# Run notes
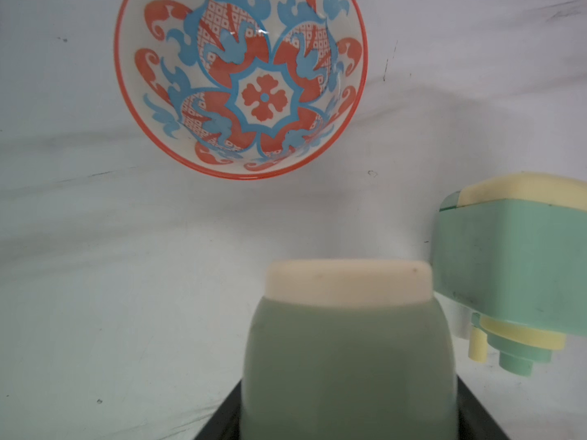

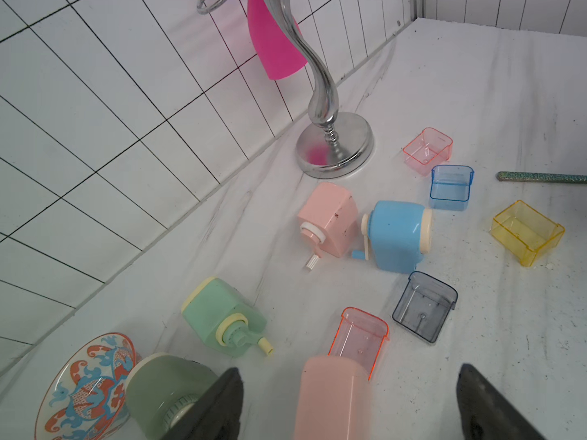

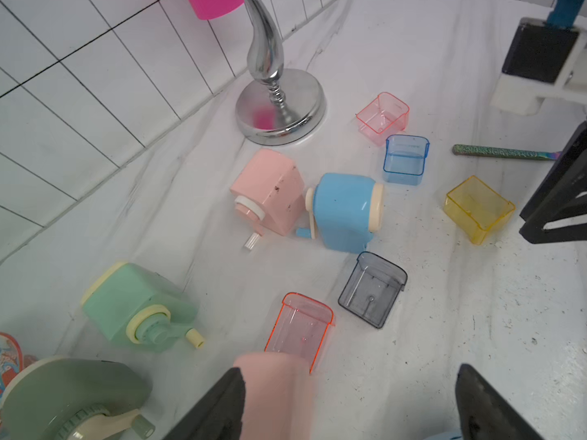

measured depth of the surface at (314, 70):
49.3 centimetres
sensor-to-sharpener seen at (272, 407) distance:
19.9 centimetres
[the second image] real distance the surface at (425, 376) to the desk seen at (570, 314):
16.1 centimetres
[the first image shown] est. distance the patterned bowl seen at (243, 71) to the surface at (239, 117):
2.8 centimetres
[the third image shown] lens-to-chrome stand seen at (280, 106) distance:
43.4 centimetres
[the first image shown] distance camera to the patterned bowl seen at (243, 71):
18.5 centimetres
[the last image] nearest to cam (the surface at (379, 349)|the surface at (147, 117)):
the surface at (379, 349)
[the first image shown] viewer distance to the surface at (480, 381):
17.0 centimetres
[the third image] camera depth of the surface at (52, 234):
45.4 centimetres
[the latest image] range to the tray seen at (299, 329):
29.3 centimetres
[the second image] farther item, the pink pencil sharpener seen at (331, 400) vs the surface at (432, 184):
the surface at (432, 184)
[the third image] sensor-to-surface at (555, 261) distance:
24.9 centimetres
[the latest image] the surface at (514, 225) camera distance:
27.8 centimetres
